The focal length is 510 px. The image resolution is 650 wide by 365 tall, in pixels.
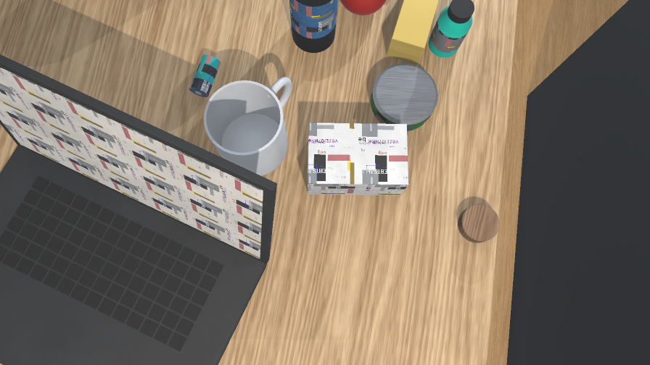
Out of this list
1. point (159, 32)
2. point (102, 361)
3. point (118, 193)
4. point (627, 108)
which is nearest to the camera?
point (102, 361)

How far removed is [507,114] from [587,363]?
0.576 m

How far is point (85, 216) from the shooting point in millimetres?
636

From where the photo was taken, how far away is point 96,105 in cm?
44.9

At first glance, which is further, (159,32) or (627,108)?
(627,108)

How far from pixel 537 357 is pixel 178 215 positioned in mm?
951

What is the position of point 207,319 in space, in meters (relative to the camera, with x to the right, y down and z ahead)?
(-0.141, 0.164, 0.613)

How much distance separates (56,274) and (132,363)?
0.471 ft

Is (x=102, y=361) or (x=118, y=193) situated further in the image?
(x=118, y=193)

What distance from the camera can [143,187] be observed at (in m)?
0.579

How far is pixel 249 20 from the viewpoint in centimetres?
71.5

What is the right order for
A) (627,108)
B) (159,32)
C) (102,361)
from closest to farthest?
(102,361)
(159,32)
(627,108)

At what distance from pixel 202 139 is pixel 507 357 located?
3.525ft

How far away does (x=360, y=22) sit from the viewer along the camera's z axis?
2.355 ft

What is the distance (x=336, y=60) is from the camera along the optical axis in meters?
0.704

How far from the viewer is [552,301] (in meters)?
1.154

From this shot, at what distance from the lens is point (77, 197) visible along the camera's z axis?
64.1 cm

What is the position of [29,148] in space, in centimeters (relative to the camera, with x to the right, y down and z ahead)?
(-37.4, -4.3, 64.8)

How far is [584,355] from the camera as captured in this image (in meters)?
0.987

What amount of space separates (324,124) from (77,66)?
1.163 feet

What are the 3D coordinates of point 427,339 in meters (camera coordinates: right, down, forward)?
(0.125, 0.192, 0.625)

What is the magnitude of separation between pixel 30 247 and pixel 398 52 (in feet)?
1.734

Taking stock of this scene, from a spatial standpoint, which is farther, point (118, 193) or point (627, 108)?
point (627, 108)
